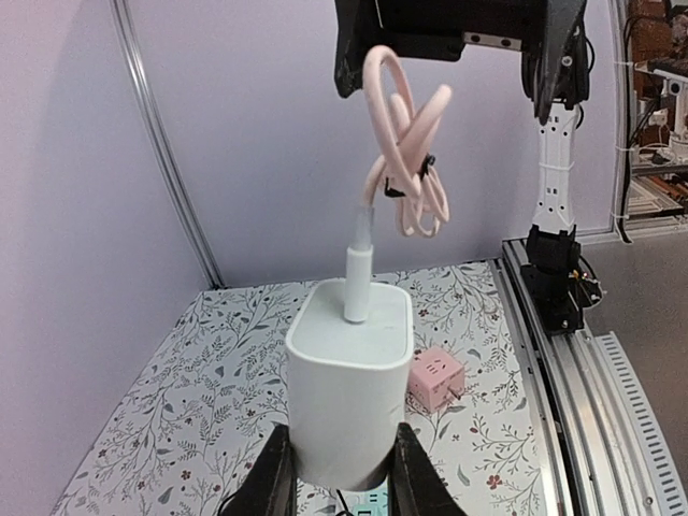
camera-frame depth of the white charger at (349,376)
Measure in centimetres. 6.9 centimetres
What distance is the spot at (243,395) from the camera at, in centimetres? 56.0 centimetres
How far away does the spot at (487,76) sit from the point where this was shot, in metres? 0.621 metres
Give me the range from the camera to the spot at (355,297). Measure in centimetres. 8.2 centimetres
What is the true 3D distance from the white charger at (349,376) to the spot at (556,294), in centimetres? 60.6 centimetres
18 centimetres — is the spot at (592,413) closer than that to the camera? No
